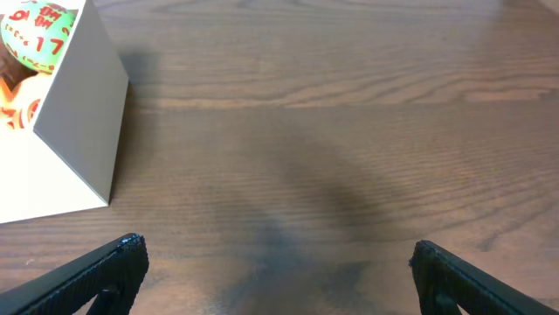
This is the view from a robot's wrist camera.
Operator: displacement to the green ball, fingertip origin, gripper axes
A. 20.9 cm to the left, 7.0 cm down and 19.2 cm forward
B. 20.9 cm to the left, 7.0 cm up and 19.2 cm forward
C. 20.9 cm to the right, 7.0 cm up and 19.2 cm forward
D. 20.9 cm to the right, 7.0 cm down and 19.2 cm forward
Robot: B
